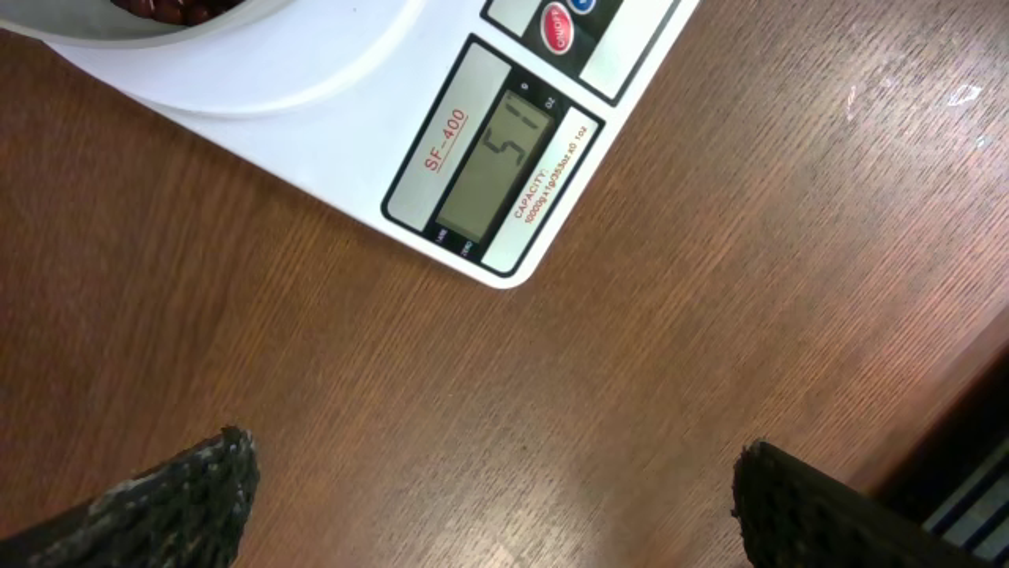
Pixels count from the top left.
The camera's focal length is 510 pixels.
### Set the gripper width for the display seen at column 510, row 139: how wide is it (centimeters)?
1.8 cm

